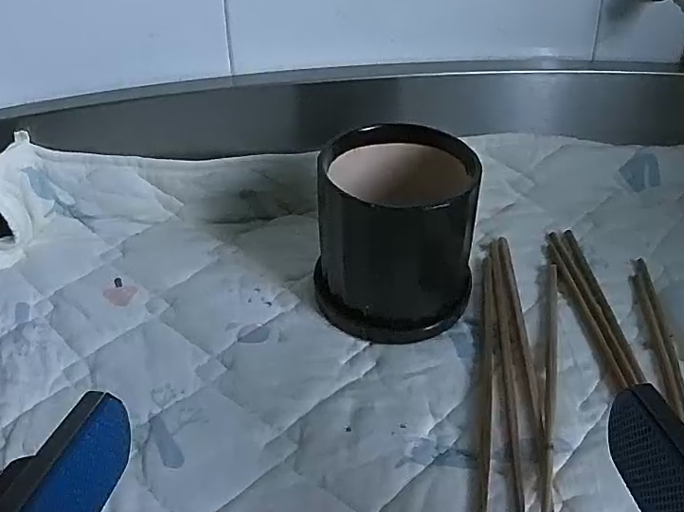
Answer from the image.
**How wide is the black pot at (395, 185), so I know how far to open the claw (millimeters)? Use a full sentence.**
To grasp the black pot at (395, 185), the gripper must open about 98 millimetres.

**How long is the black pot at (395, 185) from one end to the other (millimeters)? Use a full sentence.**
Measured end to end, the black pot at (395, 185) is approximately 153 millimetres.

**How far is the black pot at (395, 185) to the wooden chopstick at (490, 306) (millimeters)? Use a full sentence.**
The wooden chopstick at (490, 306) lies at a distance from the black pot at (395, 185) of about 110 millimetres.

